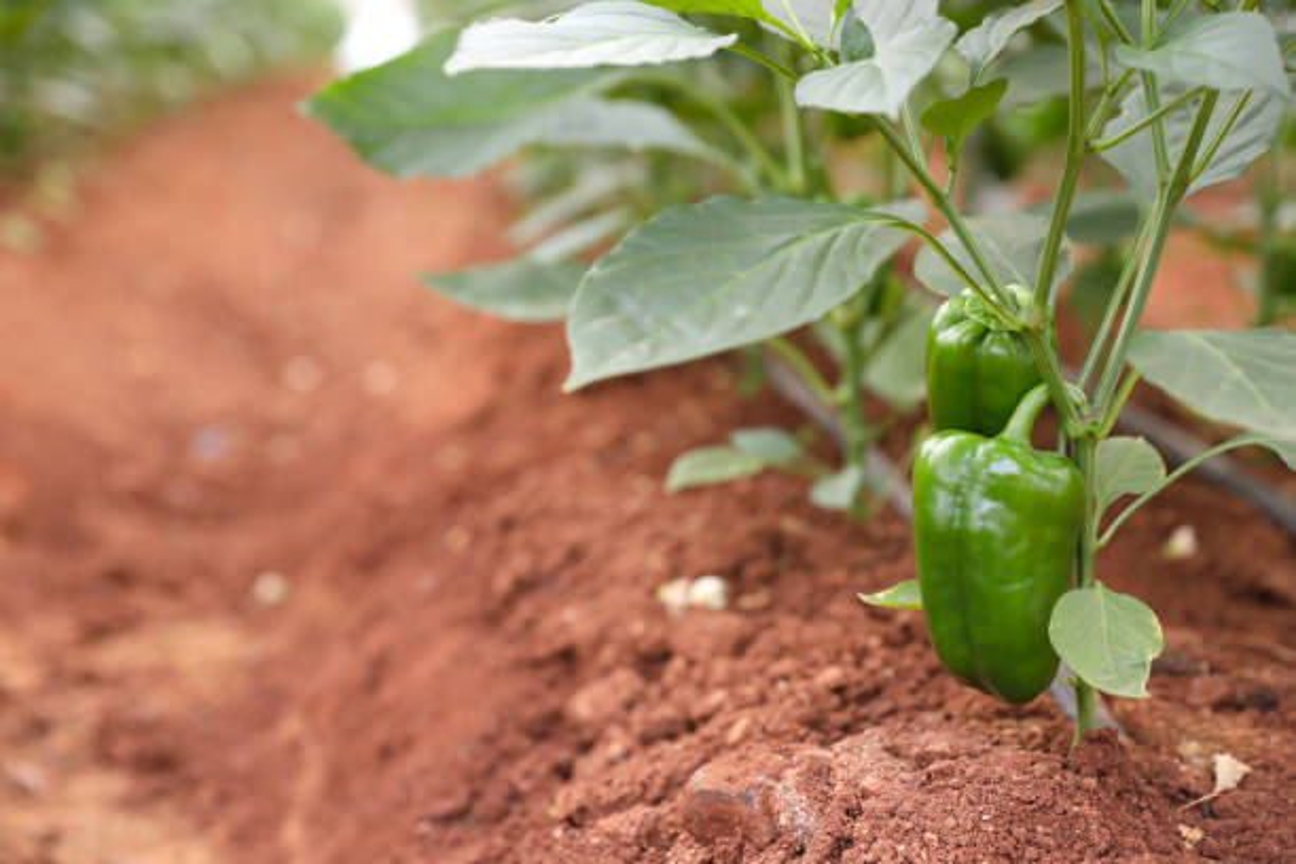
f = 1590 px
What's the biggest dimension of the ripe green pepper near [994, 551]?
Maybe 11.8cm.
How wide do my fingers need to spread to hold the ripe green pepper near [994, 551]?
My estimate is 6.2cm.
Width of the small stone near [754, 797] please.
4.3cm wide.
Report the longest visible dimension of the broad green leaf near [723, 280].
14.2cm.
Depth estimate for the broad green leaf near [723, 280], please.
Maybe 60.5cm.
